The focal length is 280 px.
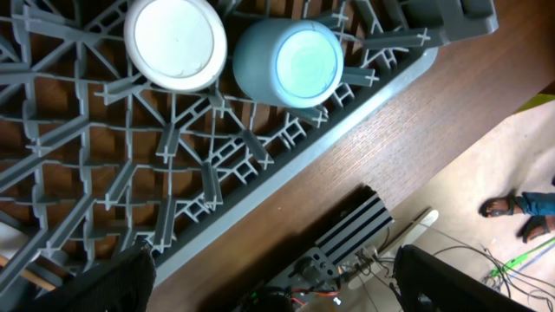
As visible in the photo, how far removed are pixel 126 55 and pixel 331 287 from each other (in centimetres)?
35.4

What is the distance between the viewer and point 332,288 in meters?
0.369

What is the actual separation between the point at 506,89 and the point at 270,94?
0.385 metres

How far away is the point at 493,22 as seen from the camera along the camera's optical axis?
0.230 meters

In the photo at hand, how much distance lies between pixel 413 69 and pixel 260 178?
20.2cm

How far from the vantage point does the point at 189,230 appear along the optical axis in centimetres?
30.7

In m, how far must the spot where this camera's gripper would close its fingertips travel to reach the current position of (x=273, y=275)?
0.317

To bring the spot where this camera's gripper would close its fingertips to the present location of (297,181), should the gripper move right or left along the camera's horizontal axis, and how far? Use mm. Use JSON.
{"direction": "right", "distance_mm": 27}

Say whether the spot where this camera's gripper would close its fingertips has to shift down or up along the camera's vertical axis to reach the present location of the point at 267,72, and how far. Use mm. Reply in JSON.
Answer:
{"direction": "up", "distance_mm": 90}

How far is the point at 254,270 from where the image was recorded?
1.227 ft

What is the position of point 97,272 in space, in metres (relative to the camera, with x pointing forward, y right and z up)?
(0.069, -0.044, -0.029)

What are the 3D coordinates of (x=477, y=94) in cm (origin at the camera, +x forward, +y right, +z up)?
(38.0, 27.6, 8.4)

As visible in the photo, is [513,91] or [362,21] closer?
[362,21]

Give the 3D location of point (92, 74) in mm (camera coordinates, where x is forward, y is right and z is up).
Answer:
(243, -159, 71)

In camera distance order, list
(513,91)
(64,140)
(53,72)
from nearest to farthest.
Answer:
(64,140) → (53,72) → (513,91)

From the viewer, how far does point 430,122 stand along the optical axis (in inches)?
14.74

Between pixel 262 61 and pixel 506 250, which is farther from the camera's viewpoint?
pixel 506 250

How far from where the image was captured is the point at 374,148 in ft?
1.189

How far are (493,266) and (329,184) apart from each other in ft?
7.710

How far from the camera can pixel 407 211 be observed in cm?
158.2

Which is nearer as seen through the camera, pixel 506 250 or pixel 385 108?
pixel 385 108

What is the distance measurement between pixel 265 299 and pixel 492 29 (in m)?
0.354

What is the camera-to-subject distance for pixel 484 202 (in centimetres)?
174.4

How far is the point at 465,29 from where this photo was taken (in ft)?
0.804

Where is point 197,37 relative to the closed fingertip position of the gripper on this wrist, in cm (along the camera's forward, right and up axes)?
(7.1, -4.6, 10.5)

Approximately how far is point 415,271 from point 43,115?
11.97 inches

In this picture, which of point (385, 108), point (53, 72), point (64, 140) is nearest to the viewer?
point (64, 140)
